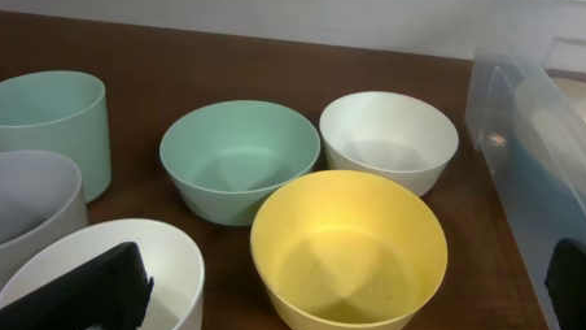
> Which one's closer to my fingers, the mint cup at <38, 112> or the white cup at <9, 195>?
The white cup
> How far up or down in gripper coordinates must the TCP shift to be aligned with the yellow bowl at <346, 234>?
Down: 14.2 cm
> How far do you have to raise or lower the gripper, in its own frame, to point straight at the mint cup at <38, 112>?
Down: 6.4 cm
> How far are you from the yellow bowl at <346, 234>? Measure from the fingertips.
21.9 cm
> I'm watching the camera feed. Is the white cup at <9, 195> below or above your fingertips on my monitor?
Above
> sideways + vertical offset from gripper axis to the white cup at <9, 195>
Left: 19.6 cm, then down: 7.5 cm
